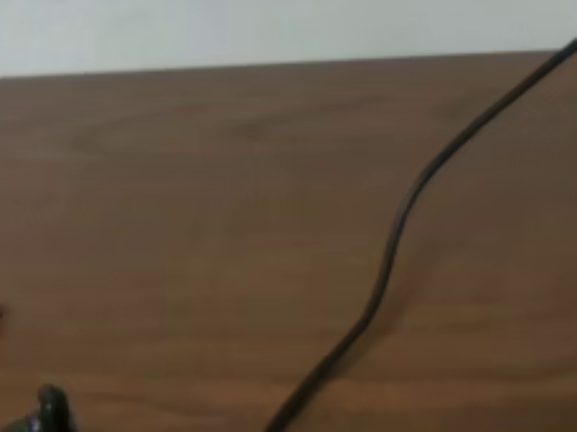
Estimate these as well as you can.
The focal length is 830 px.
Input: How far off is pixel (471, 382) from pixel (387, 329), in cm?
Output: Straight line: 5.0 cm.
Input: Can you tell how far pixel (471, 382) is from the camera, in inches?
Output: That's 12.9 in.
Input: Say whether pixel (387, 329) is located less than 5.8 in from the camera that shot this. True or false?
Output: False
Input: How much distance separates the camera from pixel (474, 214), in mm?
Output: That's 424 mm.
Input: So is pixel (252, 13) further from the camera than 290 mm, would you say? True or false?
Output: True
